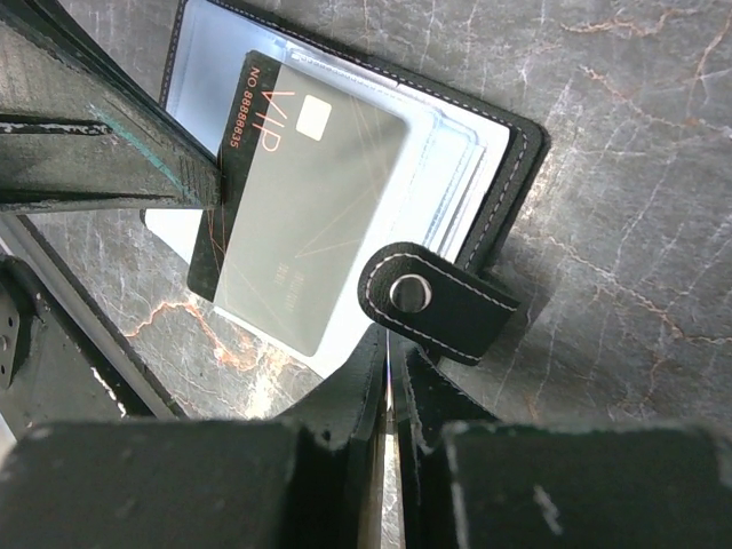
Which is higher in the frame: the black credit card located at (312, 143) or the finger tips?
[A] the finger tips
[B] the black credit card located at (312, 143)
[B]
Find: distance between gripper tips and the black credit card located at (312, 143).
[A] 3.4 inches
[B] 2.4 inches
[B]
